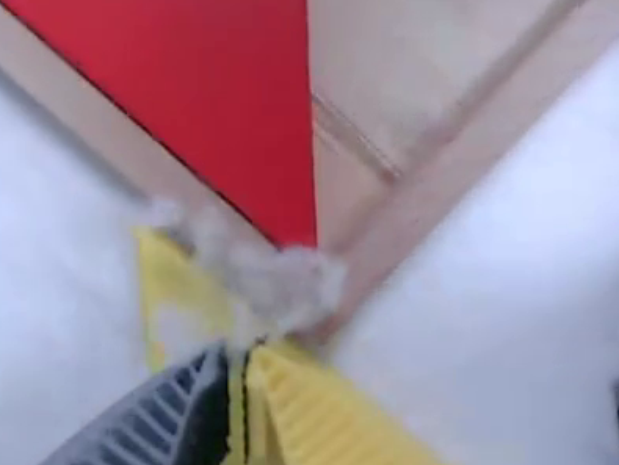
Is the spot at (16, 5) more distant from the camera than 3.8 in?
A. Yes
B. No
A.

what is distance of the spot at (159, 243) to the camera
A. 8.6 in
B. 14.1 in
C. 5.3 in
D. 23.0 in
C.

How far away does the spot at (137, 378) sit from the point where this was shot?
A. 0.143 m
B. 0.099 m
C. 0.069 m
A.

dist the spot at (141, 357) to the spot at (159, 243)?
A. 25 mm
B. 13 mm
A.

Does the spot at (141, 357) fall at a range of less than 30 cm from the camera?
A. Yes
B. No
A.

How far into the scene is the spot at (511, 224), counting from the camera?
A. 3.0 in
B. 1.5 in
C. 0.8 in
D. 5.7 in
D.

